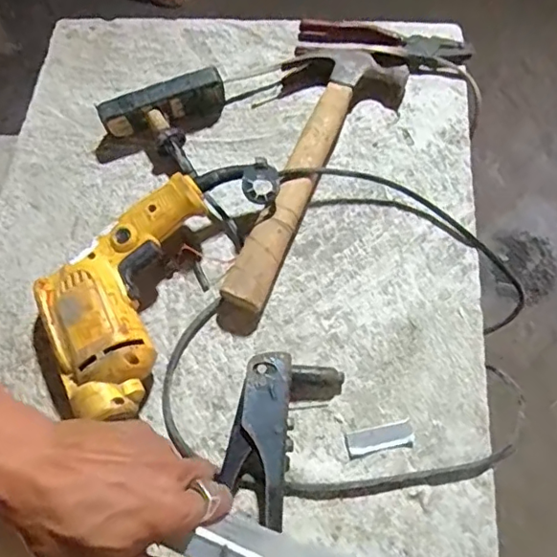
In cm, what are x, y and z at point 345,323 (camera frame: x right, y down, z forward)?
(6.3, 4.1, 50.1)

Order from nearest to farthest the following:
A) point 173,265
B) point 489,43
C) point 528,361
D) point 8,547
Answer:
point 8,547 < point 173,265 < point 528,361 < point 489,43

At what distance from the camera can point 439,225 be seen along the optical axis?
536mm

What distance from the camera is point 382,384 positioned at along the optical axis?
482mm

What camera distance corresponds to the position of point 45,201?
22.19 inches

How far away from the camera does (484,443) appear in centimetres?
45.8

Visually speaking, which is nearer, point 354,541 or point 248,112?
point 354,541

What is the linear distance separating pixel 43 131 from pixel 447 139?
442 millimetres

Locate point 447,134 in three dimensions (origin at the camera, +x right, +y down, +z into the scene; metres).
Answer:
(0.180, -0.153, 0.573)

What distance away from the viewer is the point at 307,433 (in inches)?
18.42

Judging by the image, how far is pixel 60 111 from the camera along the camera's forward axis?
609 mm

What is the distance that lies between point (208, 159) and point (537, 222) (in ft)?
5.183

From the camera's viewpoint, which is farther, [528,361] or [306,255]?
[528,361]

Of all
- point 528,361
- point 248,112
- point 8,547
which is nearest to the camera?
point 8,547

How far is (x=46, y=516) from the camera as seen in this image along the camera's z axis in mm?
279

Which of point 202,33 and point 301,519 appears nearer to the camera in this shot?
point 301,519

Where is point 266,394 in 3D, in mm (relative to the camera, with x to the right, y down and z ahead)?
(-10, 98, 454)

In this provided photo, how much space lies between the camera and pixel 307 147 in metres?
0.542

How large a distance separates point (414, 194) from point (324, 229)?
3.91 inches

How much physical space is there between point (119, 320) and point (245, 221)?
0.164 meters

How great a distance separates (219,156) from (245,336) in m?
0.201

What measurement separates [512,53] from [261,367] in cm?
234.7

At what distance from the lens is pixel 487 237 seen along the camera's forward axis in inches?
72.20
